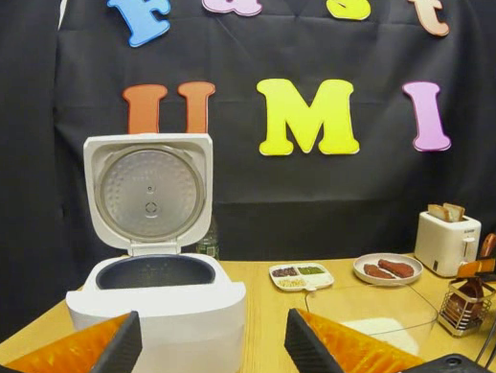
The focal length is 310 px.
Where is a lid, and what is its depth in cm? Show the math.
Location: (148, 170)
Opposite edges: (88, 196), (212, 190)
Size in the image = √((212 − 88)² + (196 − 190)²) = 124 px
Actual size ≈ 22.2 cm
Depth = focal length × actual size / size in the image = 310 × 22.2 / 124 = 55.5 cm
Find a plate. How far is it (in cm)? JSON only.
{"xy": [370, 258], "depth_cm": 76.8}
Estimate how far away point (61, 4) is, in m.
0.891
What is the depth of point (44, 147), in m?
0.888
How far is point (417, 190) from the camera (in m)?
0.893
